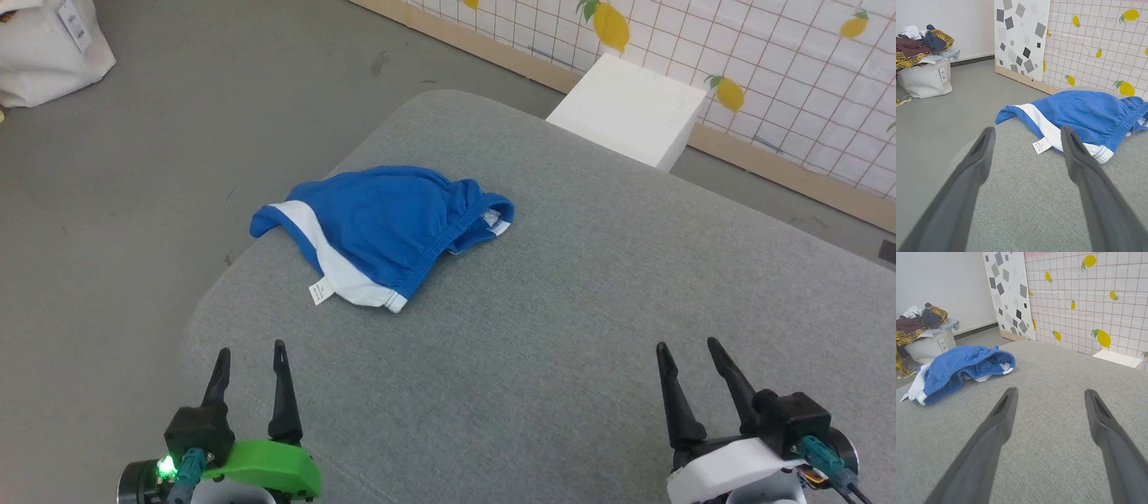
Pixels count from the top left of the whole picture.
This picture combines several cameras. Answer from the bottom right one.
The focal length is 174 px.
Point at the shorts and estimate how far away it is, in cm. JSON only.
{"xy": [961, 369], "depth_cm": 32.6}
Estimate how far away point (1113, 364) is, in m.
0.379
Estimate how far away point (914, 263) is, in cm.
140.3
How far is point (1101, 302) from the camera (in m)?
0.842
